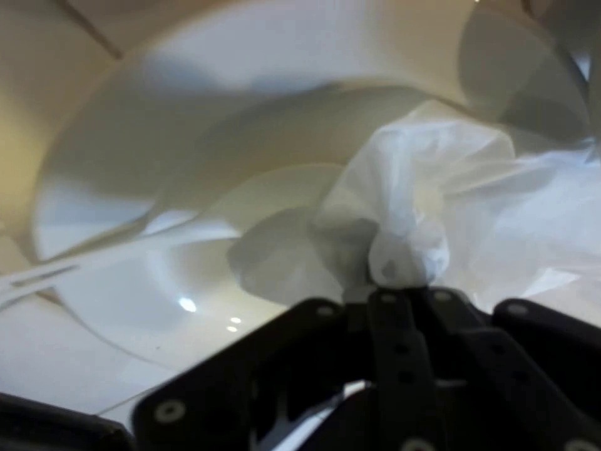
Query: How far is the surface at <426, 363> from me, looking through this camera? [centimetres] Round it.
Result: Approximately 9 cm.
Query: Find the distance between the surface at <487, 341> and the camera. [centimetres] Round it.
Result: That's 10 cm.
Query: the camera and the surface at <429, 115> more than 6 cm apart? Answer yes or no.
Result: Yes.
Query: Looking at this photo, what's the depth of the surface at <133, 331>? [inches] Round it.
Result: About 8 in from the camera.
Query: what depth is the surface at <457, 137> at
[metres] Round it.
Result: The depth is 0.15 m.
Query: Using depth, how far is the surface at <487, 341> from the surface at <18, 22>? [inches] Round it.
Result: About 6 in apart.
